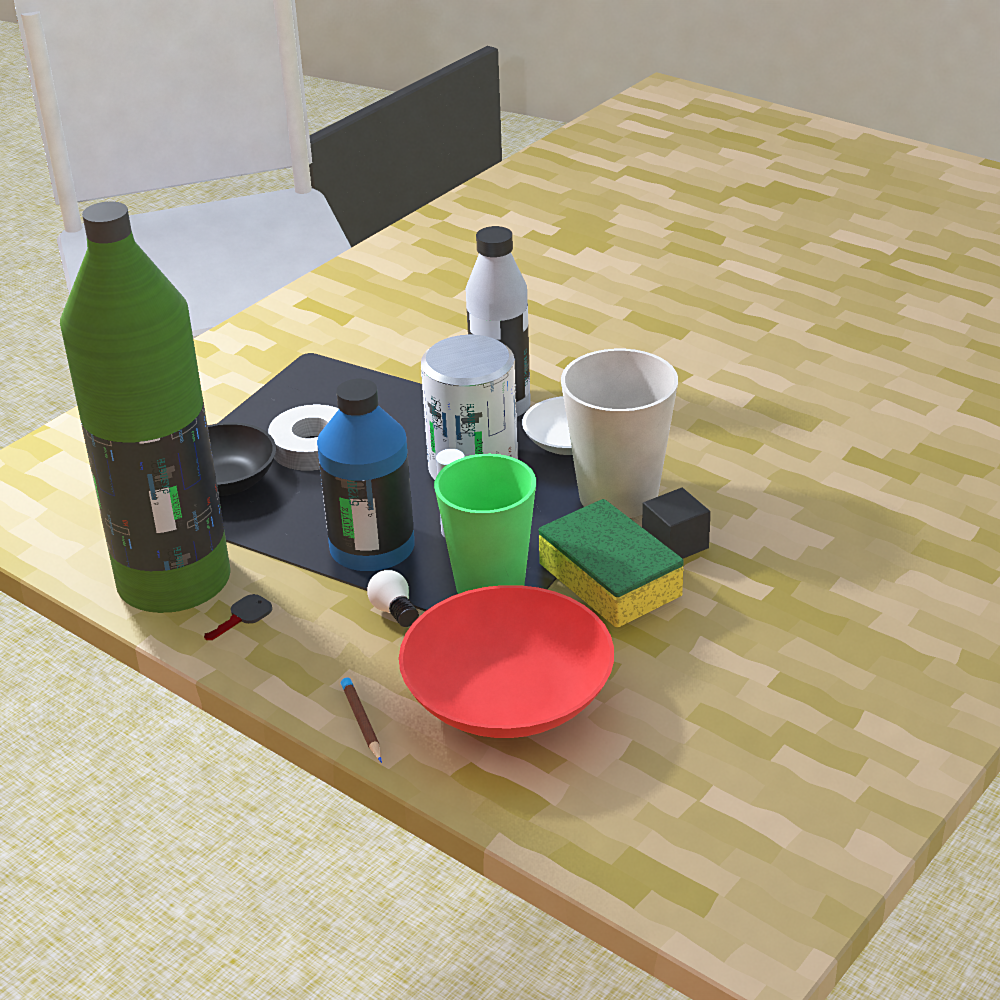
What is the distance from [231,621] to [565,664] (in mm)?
254

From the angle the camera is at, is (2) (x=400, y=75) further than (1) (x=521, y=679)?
Yes

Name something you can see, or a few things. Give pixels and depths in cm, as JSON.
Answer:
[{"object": "cup", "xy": [488, 533], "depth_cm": 123.3}, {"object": "sponge", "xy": [611, 562], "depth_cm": 126.6}]

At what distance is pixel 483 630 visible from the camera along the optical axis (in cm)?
124.3

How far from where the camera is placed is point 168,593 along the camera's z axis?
128.6 cm

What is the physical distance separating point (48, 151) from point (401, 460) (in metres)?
1.641

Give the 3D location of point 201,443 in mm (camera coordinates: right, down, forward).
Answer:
(-215, -41, 1242)

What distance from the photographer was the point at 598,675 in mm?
1187

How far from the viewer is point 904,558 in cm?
131.8

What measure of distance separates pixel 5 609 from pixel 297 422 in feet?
4.716

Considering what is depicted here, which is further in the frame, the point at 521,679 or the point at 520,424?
the point at 520,424

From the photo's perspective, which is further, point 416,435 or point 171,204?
point 171,204

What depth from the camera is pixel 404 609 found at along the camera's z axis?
49.25 inches

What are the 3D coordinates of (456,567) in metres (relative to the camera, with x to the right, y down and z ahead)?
(-0.032, 0.050, 1.273)

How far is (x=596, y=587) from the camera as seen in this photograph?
4.133 feet

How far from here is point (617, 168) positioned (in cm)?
188.4

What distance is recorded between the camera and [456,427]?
1361 mm

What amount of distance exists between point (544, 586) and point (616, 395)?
0.584 feet
